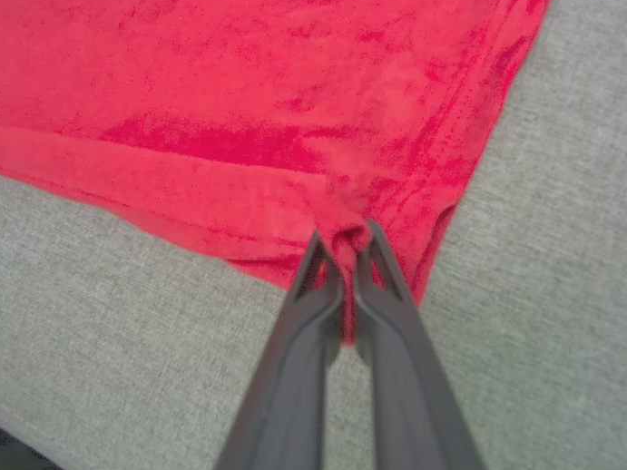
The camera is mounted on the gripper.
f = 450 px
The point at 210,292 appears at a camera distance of 15.1 centimeters.
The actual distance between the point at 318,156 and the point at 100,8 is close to 10.4 centimeters.
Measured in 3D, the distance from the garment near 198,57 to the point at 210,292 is 8.3 centimeters.
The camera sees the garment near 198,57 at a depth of 15.8 centimeters.
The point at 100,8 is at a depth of 16.5 centimeters.
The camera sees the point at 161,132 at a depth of 15.5 centimeters.
